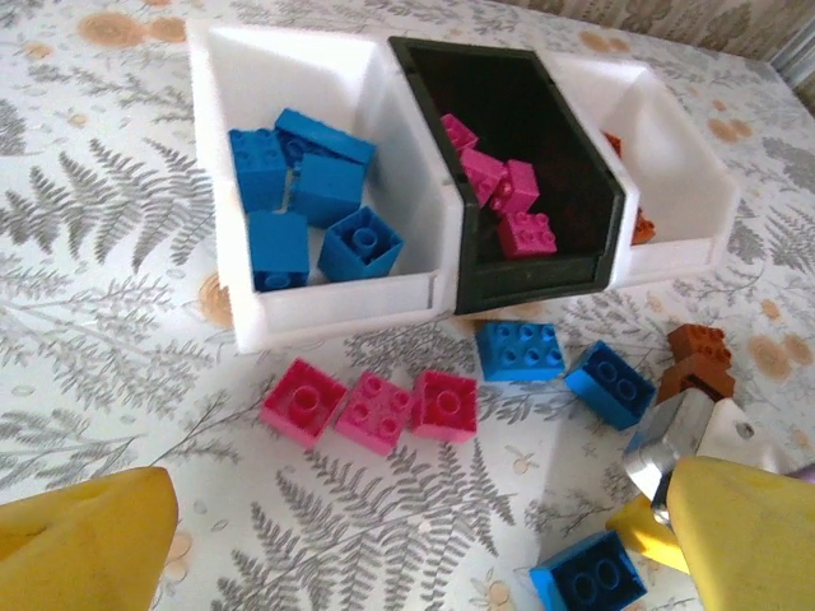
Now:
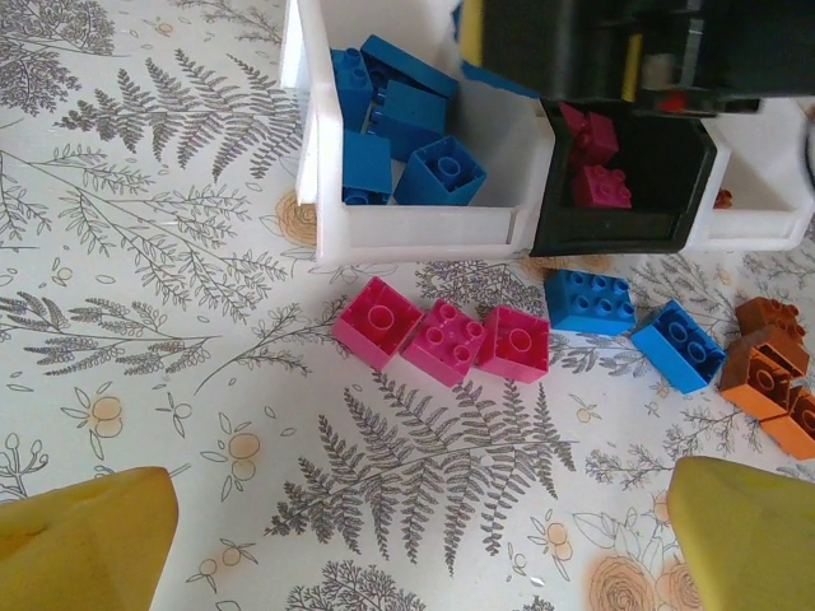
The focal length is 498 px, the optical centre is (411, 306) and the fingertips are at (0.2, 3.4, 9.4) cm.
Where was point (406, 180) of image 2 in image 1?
[326, 253]
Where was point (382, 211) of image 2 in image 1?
[297, 295]
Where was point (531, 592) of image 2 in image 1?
out of view
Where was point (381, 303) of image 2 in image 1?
[305, 384]
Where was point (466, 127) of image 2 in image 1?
[387, 190]
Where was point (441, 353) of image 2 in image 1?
[368, 427]
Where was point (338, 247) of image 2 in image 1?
[256, 336]
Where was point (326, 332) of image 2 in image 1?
[256, 415]
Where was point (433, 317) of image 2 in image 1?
[358, 392]
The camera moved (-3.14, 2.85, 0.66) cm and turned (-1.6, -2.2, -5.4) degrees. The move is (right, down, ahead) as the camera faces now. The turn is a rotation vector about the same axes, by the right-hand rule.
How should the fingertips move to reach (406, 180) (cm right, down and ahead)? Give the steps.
Same point in image 1: (326, 253)
Lens distortion: small
With the camera's turn undone = (326, 253) rotated by (1.6, 2.2, 5.4) degrees = (351, 232)
Disparity in x = 351 − 406 = -55 px
Pixels from centre = 351 − 411 = -60 px
Depth = (focal length × move right − pixels from centre × move ahead) / disparity = (498 × (-3.14) − (-60) × 0.66) / (-55) = (-1563.72 − (-39.6)) / (-55) = -1524.12 / (-55) = 27.7 cm
Right of the camera = (x − centre x) × depth / focal length = (406 − 411) × 27.7 / 498 = -0.3 cm
Down from the camera = (y − centre y) × depth / focal length = (180 − 306) × 27.7 / 498 = -7.0 cm
From the fingertips = (right, down, depth) − fingertips = (-0.3, -7.0, 27.7) − (0.2, 3.4, 9.4) = (-0.5, -10.4, 18.3) cm
Would closing now pinch that exact spot? no
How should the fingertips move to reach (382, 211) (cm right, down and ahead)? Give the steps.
Same point in image 1: (297, 295)
Lens distortion: small
With the camera's turn undone = (297, 295) rotated by (1.6, 2.2, 5.4) degrees = (319, 272)
Disparity in x = 319 − 382 = -63 px
Pixels from centre = 319 − 411 = -92 px
Depth = (focal length × move right − pixels from centre × move ahead) / disparity = (498 × (-3.14) − (-92) × 0.66) / (-63) = (-1563.72 − (-60.72)) / (-63) = -1503 / (-63) = 23.9 cm
Right of the camera = (x − centre x) × depth / focal length = (382 − 411) × 23.9 / 498 = -1.4 cm
Down from the camera = (y − centre y) × depth / focal length = (211 − 306) × 23.9 / 498 = -4.6 cm
From the fingertips = (right, down, depth) − fingertips = (-1.4, -4.6, 23.9) − (0.2, 3.4, 9.4) = (-1.6, -8.0, 14.5) cm
Would closing now pinch that exact spot? no
